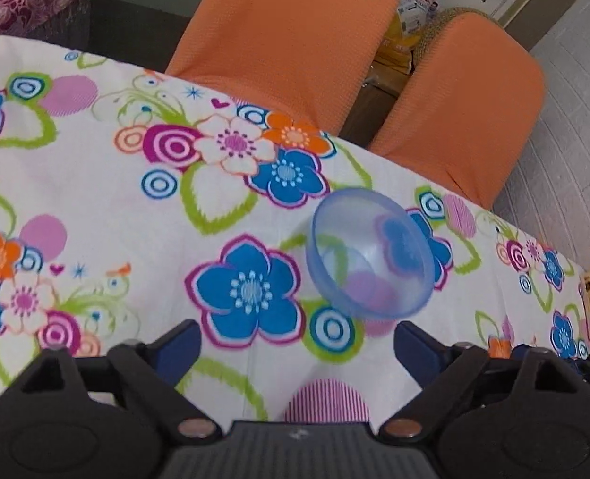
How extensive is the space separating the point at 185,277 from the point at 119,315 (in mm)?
50

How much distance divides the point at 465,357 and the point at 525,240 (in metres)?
0.43

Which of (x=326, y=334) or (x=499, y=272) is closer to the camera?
(x=326, y=334)

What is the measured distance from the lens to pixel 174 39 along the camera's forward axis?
3.861 ft

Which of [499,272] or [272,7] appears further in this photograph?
[272,7]

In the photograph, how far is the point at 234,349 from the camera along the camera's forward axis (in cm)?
20.9

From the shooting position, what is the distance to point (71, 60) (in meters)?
0.27

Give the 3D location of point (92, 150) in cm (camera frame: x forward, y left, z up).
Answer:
(23.3, 15.7, 6.8)

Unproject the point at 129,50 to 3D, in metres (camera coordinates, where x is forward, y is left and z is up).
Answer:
(1.200, 0.695, 0.788)

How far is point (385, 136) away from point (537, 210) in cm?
50.6

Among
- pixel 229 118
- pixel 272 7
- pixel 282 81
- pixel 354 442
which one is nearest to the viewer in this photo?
pixel 354 442

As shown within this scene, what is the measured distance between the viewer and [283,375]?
8.32 inches

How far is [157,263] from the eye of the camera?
215 millimetres

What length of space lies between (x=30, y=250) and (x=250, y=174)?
0.18 meters

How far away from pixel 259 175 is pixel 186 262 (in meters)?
0.10

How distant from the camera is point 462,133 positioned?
2.462 feet

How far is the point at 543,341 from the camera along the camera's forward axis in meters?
0.34

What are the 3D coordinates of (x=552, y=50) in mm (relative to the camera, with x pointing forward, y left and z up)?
(824, -873, 648)

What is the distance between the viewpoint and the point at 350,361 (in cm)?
23.4

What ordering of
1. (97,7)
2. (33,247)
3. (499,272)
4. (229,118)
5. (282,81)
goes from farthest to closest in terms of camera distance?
(97,7), (282,81), (499,272), (229,118), (33,247)

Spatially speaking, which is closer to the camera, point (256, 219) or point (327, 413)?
point (327, 413)

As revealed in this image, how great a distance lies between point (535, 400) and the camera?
0.06 meters

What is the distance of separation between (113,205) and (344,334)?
187mm
